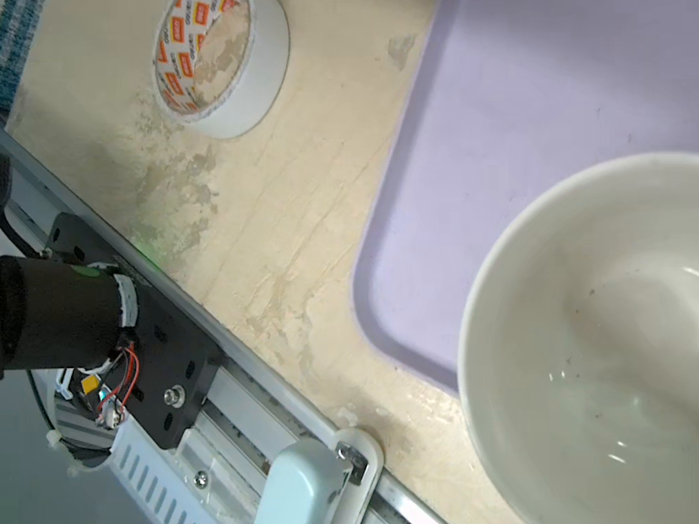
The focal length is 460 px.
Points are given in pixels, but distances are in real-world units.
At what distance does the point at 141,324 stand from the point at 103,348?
0.025m

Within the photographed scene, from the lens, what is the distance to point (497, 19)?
22.1 cm

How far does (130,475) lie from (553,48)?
0.350 metres

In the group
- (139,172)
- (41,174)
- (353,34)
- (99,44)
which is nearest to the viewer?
(353,34)

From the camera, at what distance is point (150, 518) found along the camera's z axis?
0.322m

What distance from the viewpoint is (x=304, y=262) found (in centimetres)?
27.6

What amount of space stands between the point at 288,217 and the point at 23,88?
1.130 feet

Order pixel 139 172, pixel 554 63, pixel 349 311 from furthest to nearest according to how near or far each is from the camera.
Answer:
1. pixel 139 172
2. pixel 349 311
3. pixel 554 63

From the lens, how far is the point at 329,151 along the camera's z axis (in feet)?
0.904

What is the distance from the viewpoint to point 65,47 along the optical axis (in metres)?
0.463

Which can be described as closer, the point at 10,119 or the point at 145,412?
the point at 145,412

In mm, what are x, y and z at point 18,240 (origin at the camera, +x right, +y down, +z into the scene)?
(-234, -11, 407)

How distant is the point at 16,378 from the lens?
439mm

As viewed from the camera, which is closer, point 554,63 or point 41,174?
point 554,63

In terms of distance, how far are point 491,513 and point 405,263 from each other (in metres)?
0.117

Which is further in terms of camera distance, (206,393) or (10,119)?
(10,119)

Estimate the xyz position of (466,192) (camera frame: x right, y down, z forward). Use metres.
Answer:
(0.057, -0.031, 0.219)

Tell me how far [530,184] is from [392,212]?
7.2 centimetres

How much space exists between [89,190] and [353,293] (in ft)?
0.895

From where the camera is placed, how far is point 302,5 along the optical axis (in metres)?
0.303

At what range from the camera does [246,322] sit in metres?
0.299

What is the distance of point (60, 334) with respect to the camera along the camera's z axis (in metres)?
0.315

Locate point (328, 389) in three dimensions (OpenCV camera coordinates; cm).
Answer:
(-0.9, 6.4, 25.4)
